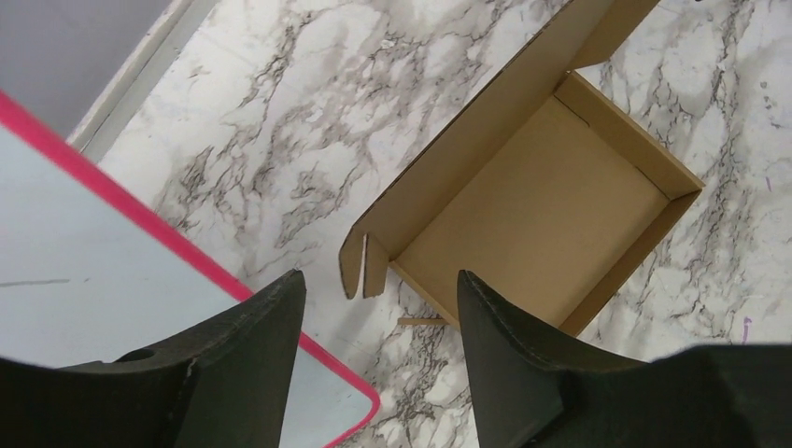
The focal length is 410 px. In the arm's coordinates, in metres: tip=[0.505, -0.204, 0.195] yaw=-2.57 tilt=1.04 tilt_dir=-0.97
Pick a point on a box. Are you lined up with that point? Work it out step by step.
Box: at (543, 195)
Where the gripper would land if it went straight down: (397, 288)
Gap right in the image ≈ 0.117 m
Gap up in the image ≈ 0.073 m
Image right, in the arm's axes = (cos(yaw), sin(yaw)) = (cos(-2.57), sin(-2.57)) = (-0.841, -0.541)
Image up, in the arm's axes = (-sin(yaw), cos(yaw)) = (0.541, -0.841)
Move = gap right · image right + gap up · image up = 0.117 · (-0.841, -0.541) + 0.073 · (0.541, -0.841) = (-0.059, -0.125) m
Target = tip + move = (0.505, -0.204) + (-0.059, -0.125) = (0.446, -0.329) m
Length of the move = √((-0.059)² + (-0.125)²) = 0.138 m
Lined up (within 0.02 m)? 0.138 ≥ 0.02, so no
